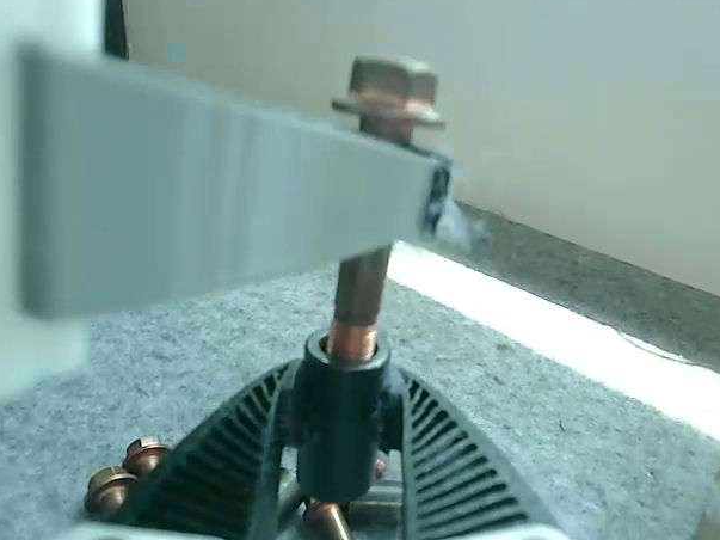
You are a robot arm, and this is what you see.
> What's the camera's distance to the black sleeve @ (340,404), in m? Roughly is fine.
approx. 0.11 metres
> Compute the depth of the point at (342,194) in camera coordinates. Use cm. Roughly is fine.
approx. 7 centimetres
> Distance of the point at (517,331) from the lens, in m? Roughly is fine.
approx. 0.35 metres
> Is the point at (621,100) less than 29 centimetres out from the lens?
nope
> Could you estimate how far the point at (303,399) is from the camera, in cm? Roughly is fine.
approx. 11 centimetres
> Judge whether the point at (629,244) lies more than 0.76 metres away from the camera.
nope
